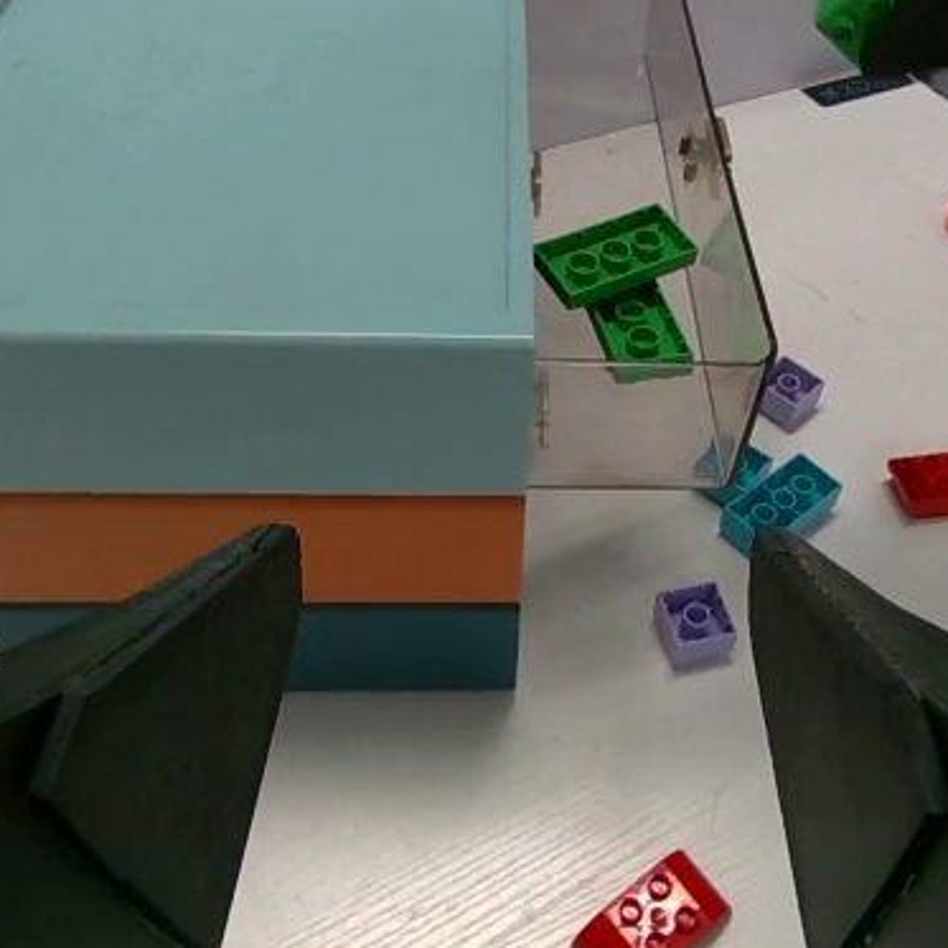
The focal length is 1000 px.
Along the tool's pointing axis, how far past the tip is the red lego at [662, 921]? 21 millimetres
From the jaws, how far left or right is the small lavender cube brick at [695, 629]? right by 73 millimetres
how far ahead of the gripper tips is the small lavender cube brick at [695, 629] along its axis 156 millimetres
Robot, how far are your fingertips from the small green brick at [616, 255]? 290 millimetres
Is the red lego at [662, 921] right of the gripper or left of it? right
